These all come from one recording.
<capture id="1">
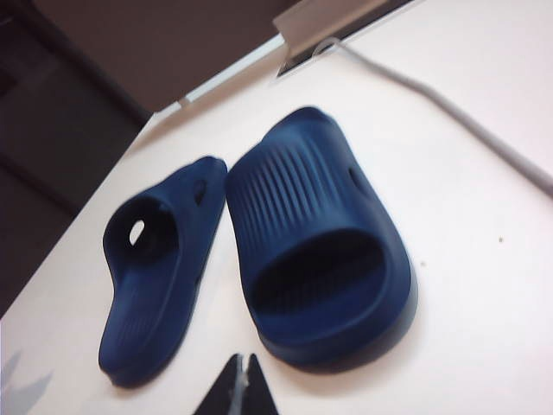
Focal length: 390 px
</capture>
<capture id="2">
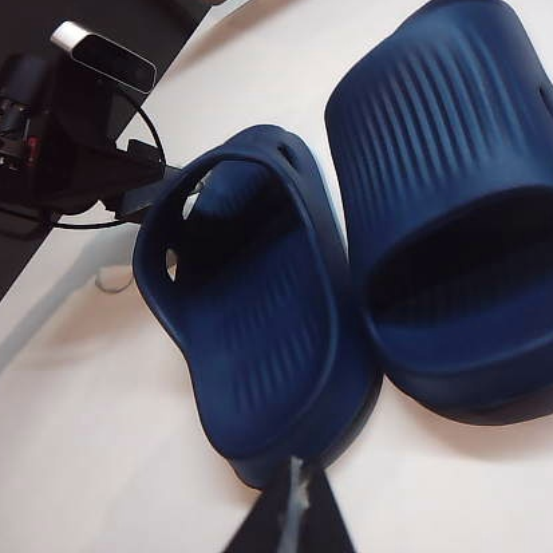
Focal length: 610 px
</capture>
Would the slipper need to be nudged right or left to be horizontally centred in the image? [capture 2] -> Left
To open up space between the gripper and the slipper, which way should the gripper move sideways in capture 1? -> Right
